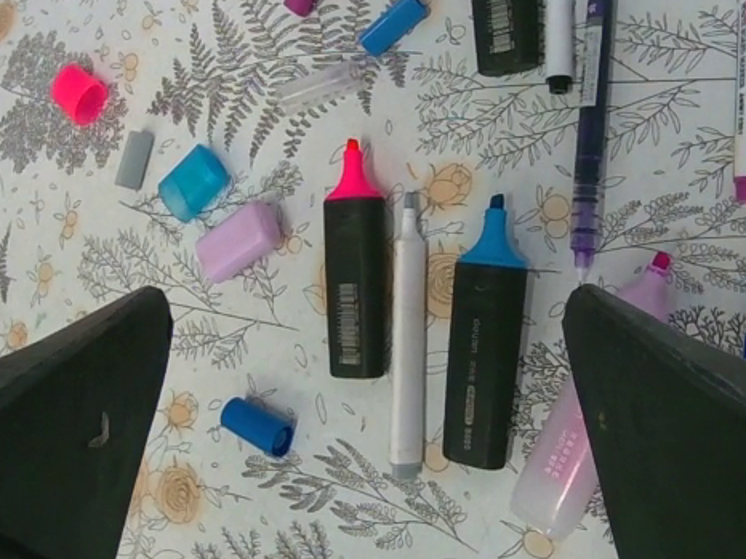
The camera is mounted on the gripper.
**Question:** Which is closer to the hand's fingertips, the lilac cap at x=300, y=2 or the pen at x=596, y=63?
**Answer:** pen

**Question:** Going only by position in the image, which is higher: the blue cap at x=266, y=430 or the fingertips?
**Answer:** the fingertips

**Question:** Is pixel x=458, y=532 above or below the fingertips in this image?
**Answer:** below

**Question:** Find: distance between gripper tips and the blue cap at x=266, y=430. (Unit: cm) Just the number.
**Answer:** 16.9

